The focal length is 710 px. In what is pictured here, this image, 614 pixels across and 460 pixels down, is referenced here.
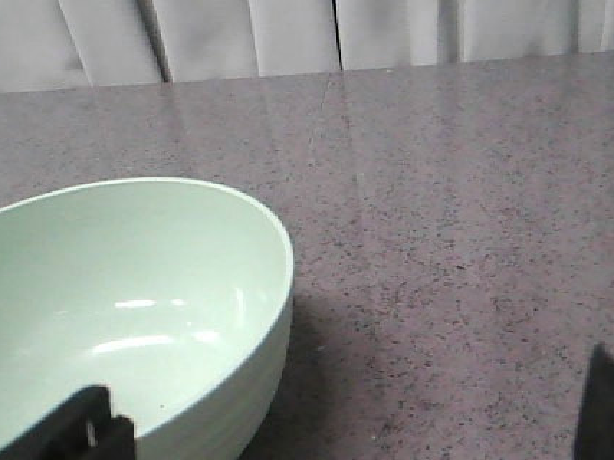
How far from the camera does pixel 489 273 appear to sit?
17.43 inches

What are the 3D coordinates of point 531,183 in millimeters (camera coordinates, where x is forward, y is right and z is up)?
(527, 169, 35)

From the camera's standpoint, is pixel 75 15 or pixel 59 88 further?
pixel 59 88

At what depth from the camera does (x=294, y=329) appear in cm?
42.3

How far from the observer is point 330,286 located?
0.453 metres

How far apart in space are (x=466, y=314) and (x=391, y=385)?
71mm

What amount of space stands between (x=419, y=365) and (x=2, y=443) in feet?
0.701

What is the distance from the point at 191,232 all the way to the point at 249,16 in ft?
1.408

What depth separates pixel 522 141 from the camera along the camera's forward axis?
0.583 meters

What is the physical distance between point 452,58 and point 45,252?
50.3 cm

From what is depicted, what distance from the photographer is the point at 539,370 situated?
36.9 centimetres

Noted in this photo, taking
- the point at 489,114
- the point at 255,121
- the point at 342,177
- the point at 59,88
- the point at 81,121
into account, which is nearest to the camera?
the point at 342,177

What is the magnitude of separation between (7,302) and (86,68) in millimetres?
476

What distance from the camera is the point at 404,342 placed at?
15.78 inches

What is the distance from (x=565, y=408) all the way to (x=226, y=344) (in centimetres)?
17.9

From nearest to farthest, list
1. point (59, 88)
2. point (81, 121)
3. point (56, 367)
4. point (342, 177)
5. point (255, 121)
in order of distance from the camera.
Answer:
point (56, 367), point (342, 177), point (255, 121), point (81, 121), point (59, 88)

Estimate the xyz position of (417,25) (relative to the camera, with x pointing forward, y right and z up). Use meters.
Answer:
(0.727, 0.114, 0.210)

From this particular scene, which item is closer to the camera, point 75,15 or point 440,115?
point 440,115

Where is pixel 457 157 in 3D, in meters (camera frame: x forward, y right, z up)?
(0.576, 0.124, 0.059)

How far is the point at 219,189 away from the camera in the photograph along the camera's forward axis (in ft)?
1.221

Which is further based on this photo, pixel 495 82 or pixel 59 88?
pixel 59 88

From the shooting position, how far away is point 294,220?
525 millimetres

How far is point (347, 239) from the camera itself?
1.629ft
